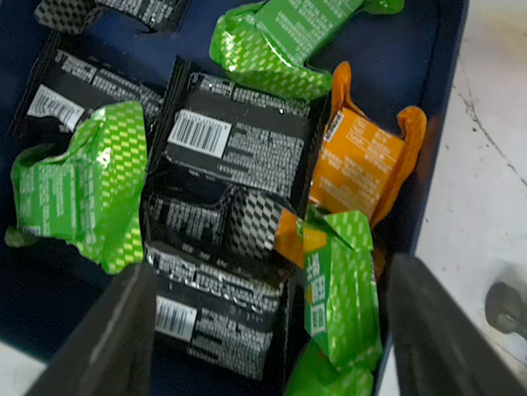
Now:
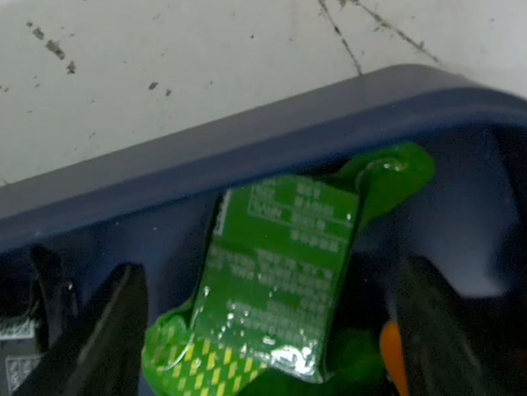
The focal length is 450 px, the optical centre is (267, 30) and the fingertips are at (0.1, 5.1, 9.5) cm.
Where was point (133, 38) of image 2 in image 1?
out of view
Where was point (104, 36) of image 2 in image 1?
out of view
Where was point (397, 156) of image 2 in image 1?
out of view
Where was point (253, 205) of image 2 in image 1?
out of view
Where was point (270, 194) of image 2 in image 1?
out of view
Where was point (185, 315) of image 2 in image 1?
[254, 10]
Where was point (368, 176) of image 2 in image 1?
out of view
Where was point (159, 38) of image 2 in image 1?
out of view
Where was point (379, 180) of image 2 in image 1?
[375, 2]
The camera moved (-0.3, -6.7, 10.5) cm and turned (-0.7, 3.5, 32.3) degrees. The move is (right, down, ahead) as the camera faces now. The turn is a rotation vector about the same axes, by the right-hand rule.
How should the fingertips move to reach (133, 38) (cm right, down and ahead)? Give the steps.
Match in image 1: out of view, so can't triangulate
Depth ≈ 13.1 cm
Right of the camera = (x − centre x) × depth ÷ focal length = (133 − 267) × 13.1 ÷ 450 = -3.9 cm
Down from the camera = (y − centre y) × depth ÷ focal length = (38 − 30) × 13.1 ÷ 450 = 0.2 cm
Offset = (right, down, depth) − fingertips = (-3.9, 0.2, 13.1) − (0.1, 5.1, 9.5) = (-4.0, -4.9, 3.6) cm
Between the fingers? no
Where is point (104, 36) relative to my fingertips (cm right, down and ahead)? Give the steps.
Match in image 1: out of view, so can't triangulate
Depth ≈ 13.2 cm
Right of the camera = (x − centre x) × depth ÷ focal length = (104 − 267) × 13.2 ÷ 450 = -4.8 cm
Down from the camera = (y − centre y) × depth ÷ focal length = (36 − 30) × 13.2 ÷ 450 = 0.2 cm
Offset = (right, down, depth) − fingertips = (-4.8, 0.2, 13.2) − (0.1, 5.1, 9.5) = (-4.9, -4.9, 3.7) cm
Between the fingers? no
